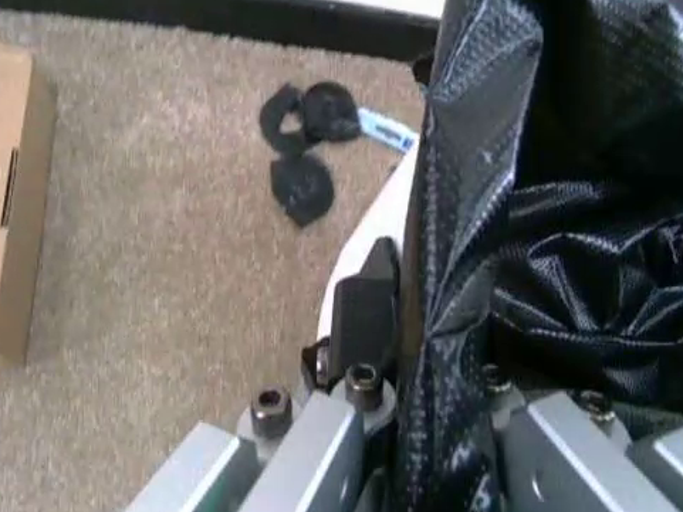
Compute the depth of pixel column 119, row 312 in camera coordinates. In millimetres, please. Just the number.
396
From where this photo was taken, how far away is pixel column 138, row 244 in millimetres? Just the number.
416
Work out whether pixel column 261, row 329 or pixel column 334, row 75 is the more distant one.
pixel column 334, row 75
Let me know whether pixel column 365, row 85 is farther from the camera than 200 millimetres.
Yep
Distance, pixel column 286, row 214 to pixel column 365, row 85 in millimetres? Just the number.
161
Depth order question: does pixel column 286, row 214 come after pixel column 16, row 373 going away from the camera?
Yep
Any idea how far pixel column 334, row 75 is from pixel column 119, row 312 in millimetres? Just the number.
292
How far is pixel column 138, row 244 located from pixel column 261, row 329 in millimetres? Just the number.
123
